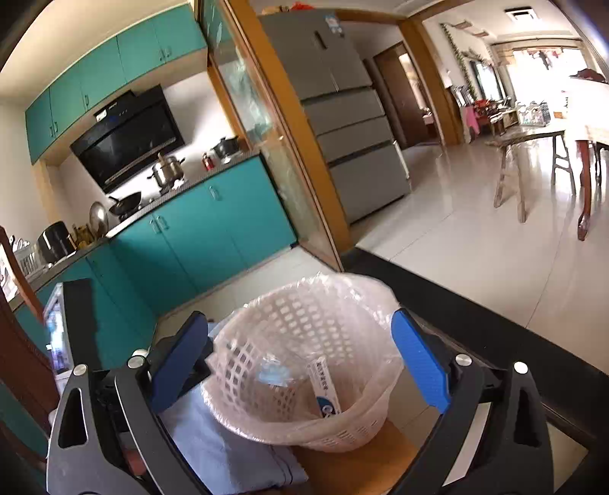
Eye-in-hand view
Input: So how much further back is the point at 426,133 than the point at 382,280, then?
Output: Around 9.0 feet deeper.
Input: So how much further back is the point at 313,122 than the point at 255,387, then?
Output: Around 3.5 feet deeper.
Input: So how much further back is the point at 466,199 than the point at 112,328, then?
Output: Around 1.5 feet deeper.
Input: What's the depth to the point at 329,78?
Output: Around 4.5 feet.
Input: Please compute the straight-line distance between the point at 466,199 and the point at 426,133.
Output: Around 11.0 feet.
